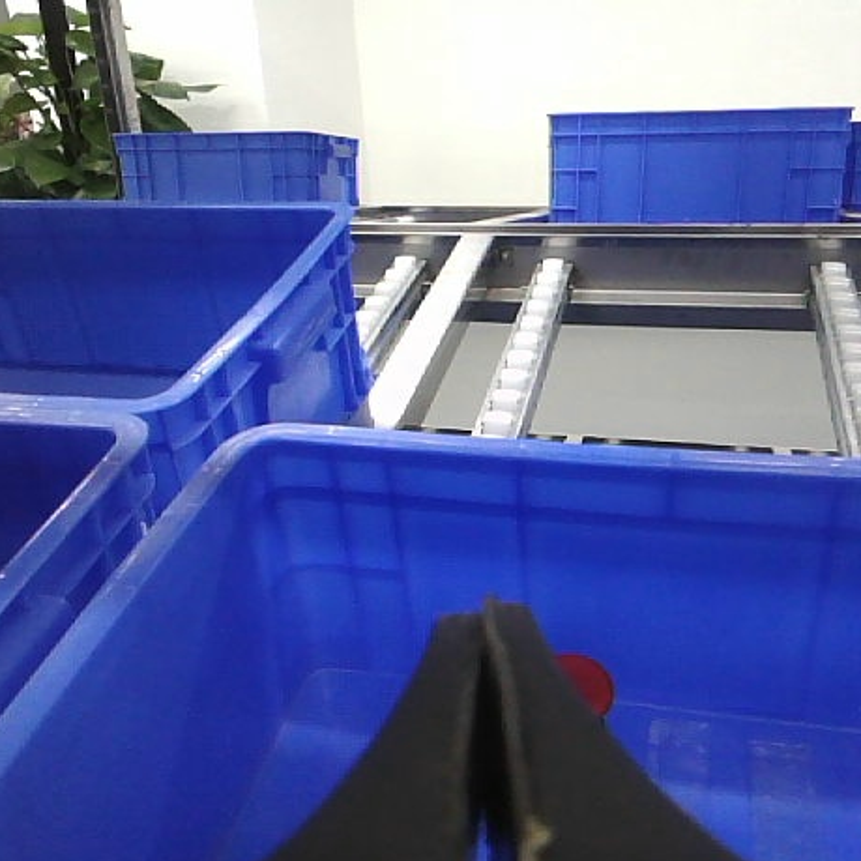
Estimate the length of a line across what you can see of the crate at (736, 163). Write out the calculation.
Actual span ≈ 37.8 cm
Opposite edges: (551, 165), (845, 165)
Span in pixels = 845 - 551 = 294 px
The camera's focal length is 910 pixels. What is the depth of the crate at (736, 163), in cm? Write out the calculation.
Depth = focal length · actual span / span in pixels = 910 · 37.8 / 294 = 117.0 cm
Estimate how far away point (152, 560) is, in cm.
36.9
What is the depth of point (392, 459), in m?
0.426
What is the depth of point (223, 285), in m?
0.758
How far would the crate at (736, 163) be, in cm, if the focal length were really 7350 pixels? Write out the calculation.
Depth = focal length · actual span / span in pixels = 7350 · 37.8 / 294 = 945.0 cm
